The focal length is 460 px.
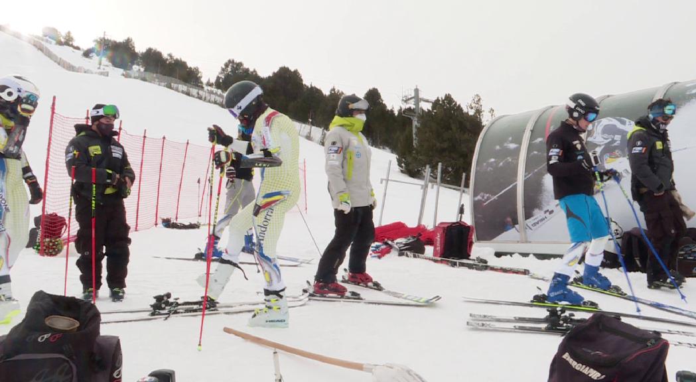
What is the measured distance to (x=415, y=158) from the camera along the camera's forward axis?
101 feet

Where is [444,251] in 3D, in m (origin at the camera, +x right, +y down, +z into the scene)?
(1.66, 1.04, 7.83)

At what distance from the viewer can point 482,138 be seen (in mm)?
9719

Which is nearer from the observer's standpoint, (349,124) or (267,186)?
(267,186)

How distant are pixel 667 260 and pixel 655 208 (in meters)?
0.71

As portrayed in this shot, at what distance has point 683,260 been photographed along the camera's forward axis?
248 inches

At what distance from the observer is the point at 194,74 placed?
209 feet

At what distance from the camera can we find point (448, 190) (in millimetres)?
27312

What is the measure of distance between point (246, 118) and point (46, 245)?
4.88 metres

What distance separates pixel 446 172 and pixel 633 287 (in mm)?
24292

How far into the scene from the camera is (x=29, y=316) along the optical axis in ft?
5.85

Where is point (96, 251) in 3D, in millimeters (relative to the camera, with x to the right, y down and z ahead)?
(-2439, 582, 4434)

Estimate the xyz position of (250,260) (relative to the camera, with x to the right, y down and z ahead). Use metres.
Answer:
(-1.57, 1.12, 7.36)

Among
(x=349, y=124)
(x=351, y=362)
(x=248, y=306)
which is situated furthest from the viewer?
(x=349, y=124)

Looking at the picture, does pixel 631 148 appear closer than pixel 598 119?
Yes

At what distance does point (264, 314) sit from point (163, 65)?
6944cm

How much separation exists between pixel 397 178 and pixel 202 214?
15296 millimetres

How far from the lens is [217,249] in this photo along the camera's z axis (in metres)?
6.91

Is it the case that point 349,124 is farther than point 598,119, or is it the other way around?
point 598,119

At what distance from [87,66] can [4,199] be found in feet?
184

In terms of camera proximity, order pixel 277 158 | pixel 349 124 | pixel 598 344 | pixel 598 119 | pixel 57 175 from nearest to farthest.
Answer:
1. pixel 598 344
2. pixel 277 158
3. pixel 349 124
4. pixel 598 119
5. pixel 57 175

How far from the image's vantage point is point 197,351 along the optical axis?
3.01m

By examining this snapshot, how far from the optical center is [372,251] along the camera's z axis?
8258mm
